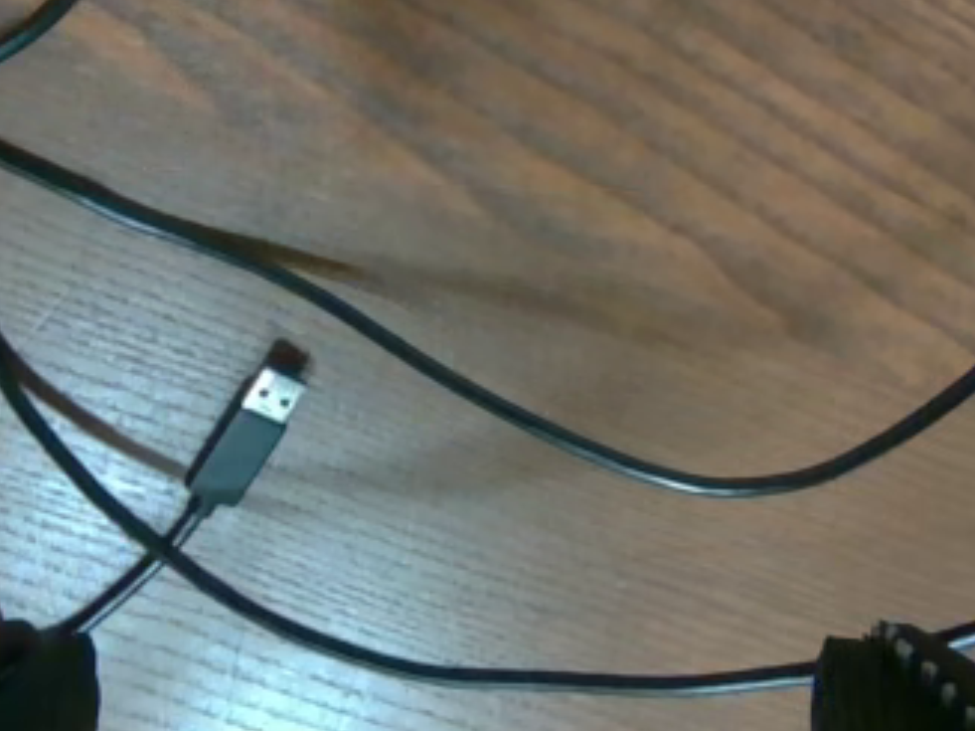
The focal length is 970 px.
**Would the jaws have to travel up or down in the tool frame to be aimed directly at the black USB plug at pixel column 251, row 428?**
down

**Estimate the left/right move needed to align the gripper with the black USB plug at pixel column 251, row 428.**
left: 2.0 inches

